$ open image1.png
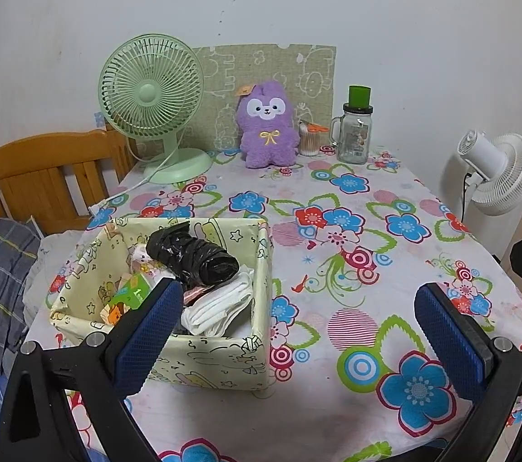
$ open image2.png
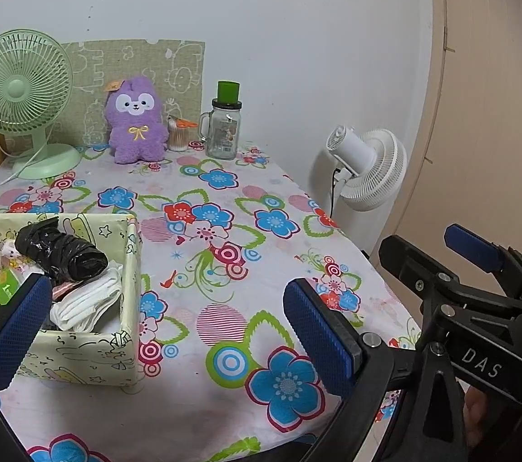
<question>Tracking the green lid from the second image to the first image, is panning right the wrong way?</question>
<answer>no</answer>
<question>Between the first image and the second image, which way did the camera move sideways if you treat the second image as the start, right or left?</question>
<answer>left</answer>
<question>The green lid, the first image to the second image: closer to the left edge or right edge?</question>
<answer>left edge</answer>
